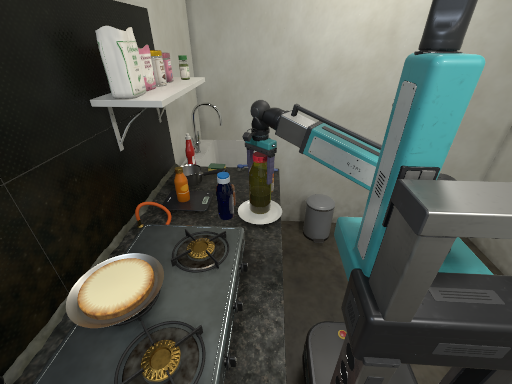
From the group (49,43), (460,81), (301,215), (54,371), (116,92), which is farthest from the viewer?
(301,215)

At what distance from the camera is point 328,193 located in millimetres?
2364

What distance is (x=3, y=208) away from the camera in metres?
0.564

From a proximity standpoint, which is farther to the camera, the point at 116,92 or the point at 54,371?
the point at 116,92

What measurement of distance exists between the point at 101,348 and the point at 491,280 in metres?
0.922

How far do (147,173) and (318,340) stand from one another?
1.192m

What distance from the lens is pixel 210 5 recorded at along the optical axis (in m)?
1.678

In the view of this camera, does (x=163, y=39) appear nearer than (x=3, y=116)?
No

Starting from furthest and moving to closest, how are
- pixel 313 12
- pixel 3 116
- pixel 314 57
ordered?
1. pixel 314 57
2. pixel 313 12
3. pixel 3 116

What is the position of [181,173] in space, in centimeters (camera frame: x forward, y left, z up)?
(112.7, 33.3, 8.3)

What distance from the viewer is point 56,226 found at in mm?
707

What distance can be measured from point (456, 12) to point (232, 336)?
80.6 centimetres

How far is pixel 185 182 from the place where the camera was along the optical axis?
45.17 inches

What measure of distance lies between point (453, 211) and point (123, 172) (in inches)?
41.61

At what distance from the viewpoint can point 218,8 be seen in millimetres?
1684

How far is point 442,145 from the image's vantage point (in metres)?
0.436

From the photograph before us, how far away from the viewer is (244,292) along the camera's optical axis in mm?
788

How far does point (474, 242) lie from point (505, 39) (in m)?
1.610

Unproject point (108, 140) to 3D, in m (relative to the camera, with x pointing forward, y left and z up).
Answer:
(0.920, 0.538, 0.188)

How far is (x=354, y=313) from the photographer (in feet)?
1.980

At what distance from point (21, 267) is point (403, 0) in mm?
2280

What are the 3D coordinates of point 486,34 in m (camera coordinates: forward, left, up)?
(1.664, -1.521, 1.039)

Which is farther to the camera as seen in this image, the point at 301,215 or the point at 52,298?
the point at 301,215
